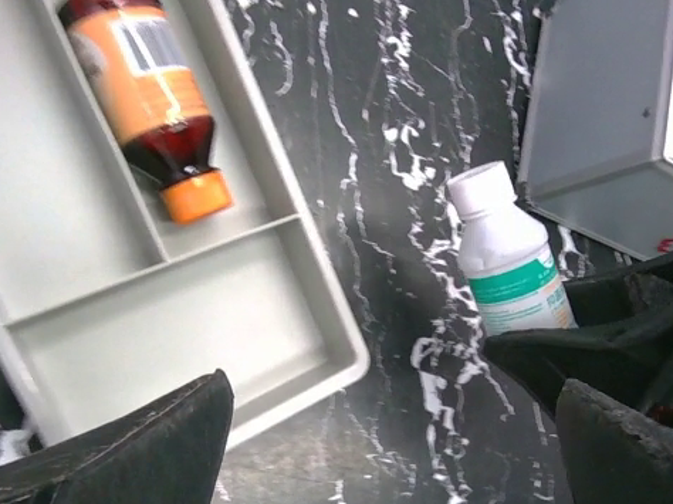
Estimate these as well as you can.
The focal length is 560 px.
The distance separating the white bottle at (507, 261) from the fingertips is 127 mm.
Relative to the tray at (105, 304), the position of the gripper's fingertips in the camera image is lower.
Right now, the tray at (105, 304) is 175 mm from the gripper tips.
